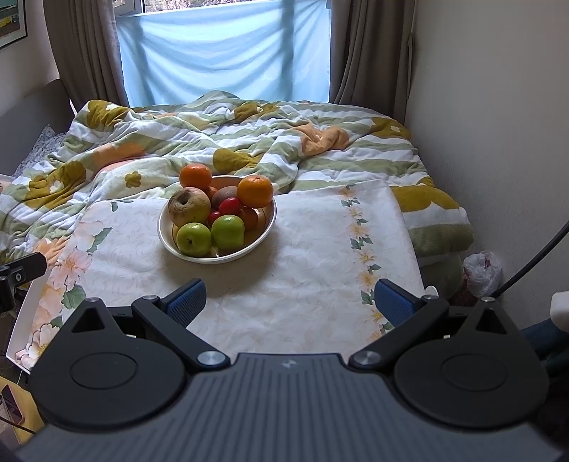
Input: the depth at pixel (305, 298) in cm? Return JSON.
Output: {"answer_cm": 34.4}
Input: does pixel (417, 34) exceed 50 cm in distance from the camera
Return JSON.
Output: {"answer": true}
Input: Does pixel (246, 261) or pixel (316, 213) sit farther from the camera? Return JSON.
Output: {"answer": "pixel (316, 213)"}
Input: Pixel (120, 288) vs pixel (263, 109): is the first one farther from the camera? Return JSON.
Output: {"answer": false}
